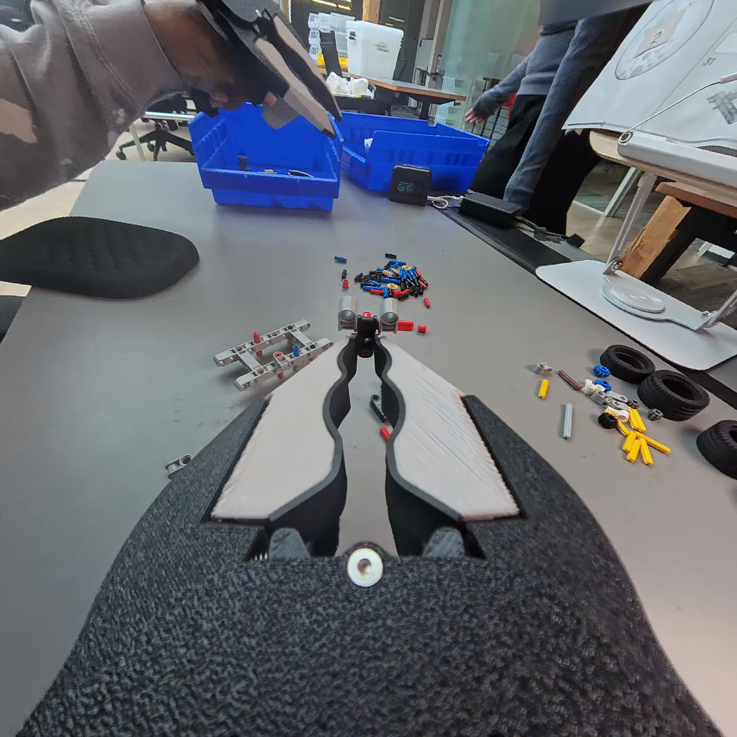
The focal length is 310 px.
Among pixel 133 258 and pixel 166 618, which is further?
pixel 133 258

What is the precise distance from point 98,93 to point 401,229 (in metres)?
0.383

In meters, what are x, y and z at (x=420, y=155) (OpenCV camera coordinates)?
(0.106, -0.435, 0.632)

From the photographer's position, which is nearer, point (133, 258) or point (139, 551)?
point (139, 551)

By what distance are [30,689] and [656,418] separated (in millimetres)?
411

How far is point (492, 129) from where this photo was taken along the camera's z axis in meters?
4.655

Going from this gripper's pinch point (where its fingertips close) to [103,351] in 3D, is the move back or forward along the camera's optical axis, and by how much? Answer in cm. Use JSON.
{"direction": "forward", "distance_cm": 9.5}

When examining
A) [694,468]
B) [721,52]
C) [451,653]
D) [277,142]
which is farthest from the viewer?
[277,142]

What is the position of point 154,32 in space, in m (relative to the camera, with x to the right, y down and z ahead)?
(-0.201, -0.315, 0.290)

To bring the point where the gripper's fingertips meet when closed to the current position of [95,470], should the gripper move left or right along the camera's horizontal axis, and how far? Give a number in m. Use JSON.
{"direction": "left", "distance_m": 0.161}

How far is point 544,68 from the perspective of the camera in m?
1.047

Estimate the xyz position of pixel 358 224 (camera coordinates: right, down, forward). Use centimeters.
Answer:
(-1.6, -23.6, 50.8)

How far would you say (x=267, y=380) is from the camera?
24.8 cm

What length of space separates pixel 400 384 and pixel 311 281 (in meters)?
0.295

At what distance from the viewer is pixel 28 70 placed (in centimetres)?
27.0

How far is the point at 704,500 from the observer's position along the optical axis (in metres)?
0.217

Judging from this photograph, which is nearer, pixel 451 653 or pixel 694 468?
pixel 451 653

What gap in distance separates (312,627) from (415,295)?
350 millimetres

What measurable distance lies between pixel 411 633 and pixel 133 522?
18.5 cm

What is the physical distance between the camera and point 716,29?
0.307m

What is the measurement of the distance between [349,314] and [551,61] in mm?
1483

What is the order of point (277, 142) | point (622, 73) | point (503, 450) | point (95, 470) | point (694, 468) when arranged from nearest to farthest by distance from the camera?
point (503, 450) < point (95, 470) < point (694, 468) < point (622, 73) < point (277, 142)

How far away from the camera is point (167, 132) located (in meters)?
2.717

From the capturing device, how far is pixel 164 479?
18.4 centimetres

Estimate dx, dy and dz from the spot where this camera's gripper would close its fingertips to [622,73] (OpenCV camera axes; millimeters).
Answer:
(309, -344, 223)

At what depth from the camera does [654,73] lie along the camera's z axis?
343 mm

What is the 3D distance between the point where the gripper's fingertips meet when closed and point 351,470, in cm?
9.5
